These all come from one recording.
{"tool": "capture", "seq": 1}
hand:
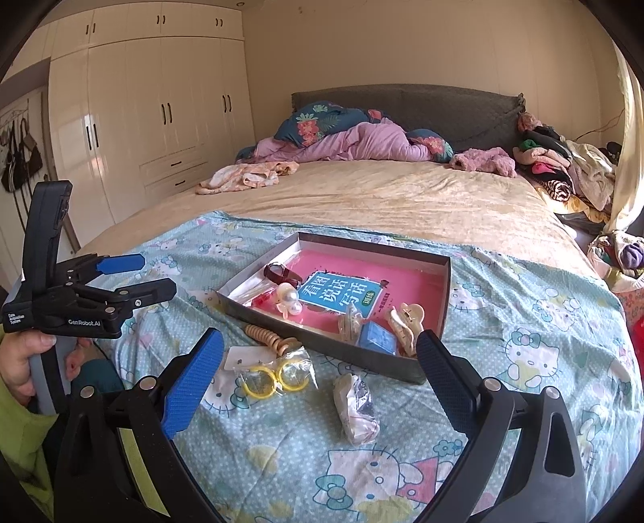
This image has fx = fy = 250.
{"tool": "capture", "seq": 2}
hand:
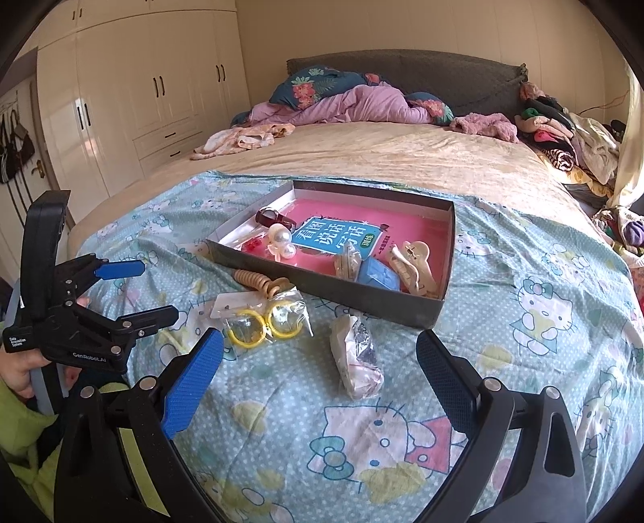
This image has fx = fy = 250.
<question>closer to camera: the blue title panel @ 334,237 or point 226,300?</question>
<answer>point 226,300</answer>
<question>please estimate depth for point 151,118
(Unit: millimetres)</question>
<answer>1563</answer>
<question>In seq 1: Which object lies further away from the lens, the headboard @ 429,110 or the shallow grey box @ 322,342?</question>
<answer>headboard</answer>
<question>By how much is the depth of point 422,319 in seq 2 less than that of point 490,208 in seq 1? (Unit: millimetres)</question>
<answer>454</answer>
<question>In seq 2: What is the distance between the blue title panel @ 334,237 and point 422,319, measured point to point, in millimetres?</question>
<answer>177</answer>
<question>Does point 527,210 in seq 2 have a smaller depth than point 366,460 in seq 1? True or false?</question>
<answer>False.</answer>
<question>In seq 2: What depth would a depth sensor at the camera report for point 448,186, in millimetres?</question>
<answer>486</answer>
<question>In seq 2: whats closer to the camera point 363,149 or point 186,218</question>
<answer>point 186,218</answer>
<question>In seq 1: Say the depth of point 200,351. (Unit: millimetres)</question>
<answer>92</answer>
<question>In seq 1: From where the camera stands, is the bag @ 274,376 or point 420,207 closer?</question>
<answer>bag @ 274,376</answer>
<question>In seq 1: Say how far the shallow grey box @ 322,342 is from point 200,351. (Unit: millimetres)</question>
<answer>189</answer>
